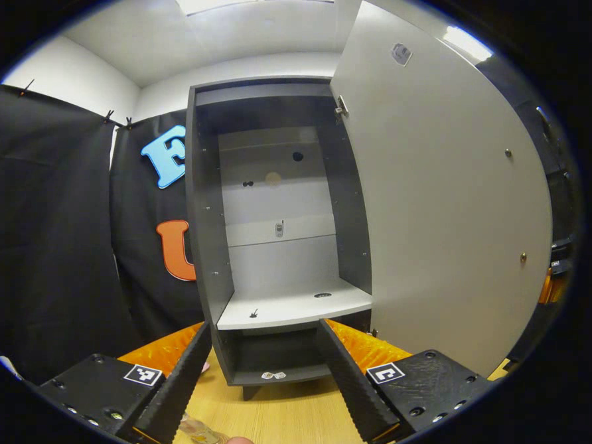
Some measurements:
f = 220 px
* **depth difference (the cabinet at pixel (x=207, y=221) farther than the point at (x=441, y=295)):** 21.7 cm
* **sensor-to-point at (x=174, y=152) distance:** 82.3 cm
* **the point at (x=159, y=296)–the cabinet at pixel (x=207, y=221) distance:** 57.9 cm
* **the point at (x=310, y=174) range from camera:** 70.3 cm
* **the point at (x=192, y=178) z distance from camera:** 35.2 cm
